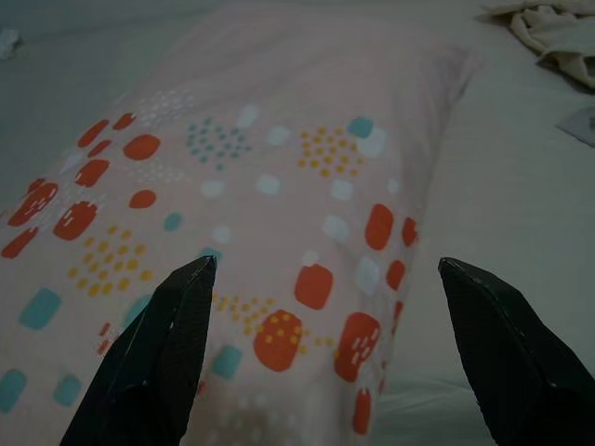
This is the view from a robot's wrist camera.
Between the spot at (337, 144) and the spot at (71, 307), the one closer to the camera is the spot at (71, 307).
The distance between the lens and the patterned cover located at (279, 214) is 0.290m.
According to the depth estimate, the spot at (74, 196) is 0.315m from the camera.
